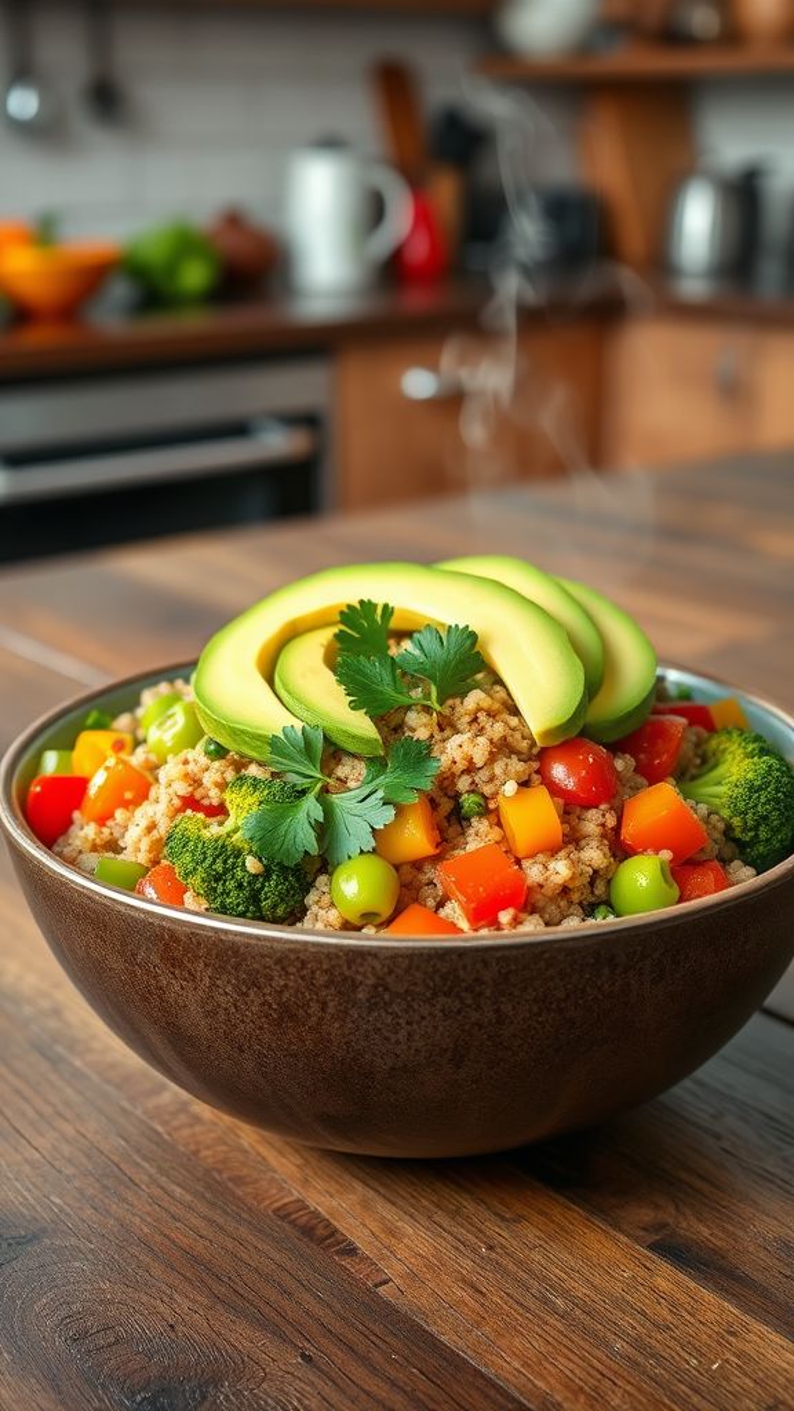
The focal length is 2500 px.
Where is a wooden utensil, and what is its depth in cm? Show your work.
Position in the image: (401, 119)
Opposite edges: (388, 59), (415, 185)
Span in the image = √((415 - 388)² + (185 - 59)²) = 129 px
Actual span ≈ 19.3 cm
Distance from the camera = focal length × actual span / span in the image = 2500 × 19.3 / 129 = 374.0 cm
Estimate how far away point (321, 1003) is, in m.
1.277
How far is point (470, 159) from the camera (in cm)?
376.3
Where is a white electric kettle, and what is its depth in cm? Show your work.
Position in the image: (341, 218)
Opposite edges: (335, 292), (345, 145)
Span in the image = √((345 - 335)² + (292 - 145)²) = 147 px
Actual span ≈ 20.6 cm
Distance from the camera = focal length × actual span / span in the image = 2500 × 20.6 / 147 = 350.3 cm
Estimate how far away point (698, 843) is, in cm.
133.3
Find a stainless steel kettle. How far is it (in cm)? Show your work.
Position in the image: (714, 225)
Opposite edges: (691, 277), (749, 167)
Span in the image = √((749 - 691)² + (277 - 167)²) = 124 px
Actual span ≈ 18.2 cm
Distance from the camera = focal length × actual span / span in the image = 2500 × 18.2 / 124 = 366.9 cm
